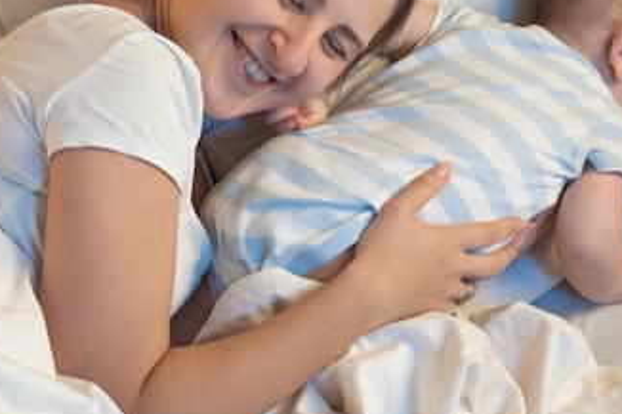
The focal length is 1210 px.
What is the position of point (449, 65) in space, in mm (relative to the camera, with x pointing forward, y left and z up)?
(1334, -153, 156)

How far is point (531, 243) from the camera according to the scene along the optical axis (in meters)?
1.35

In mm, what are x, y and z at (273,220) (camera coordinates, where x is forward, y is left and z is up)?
(1161, 36, -13)

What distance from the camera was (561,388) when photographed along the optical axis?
1.13 m

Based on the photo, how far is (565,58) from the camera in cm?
136

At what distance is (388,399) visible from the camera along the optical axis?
1.09 meters

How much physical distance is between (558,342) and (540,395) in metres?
0.07

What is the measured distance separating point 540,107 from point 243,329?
0.41m

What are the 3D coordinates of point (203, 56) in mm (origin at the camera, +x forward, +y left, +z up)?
(1118, 100, 140)

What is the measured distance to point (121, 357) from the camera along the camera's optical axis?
1001mm

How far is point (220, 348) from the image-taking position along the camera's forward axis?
1.05 metres

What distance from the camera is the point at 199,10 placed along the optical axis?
1.12m

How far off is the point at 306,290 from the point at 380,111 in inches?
9.5

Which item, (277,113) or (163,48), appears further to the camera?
(277,113)

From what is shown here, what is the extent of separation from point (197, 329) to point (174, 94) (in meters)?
0.31

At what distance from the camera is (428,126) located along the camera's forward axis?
4.09 ft

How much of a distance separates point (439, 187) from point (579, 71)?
0.27 m

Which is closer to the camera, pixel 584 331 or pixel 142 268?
pixel 142 268

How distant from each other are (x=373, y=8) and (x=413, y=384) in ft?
1.15

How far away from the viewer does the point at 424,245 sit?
1.16 meters
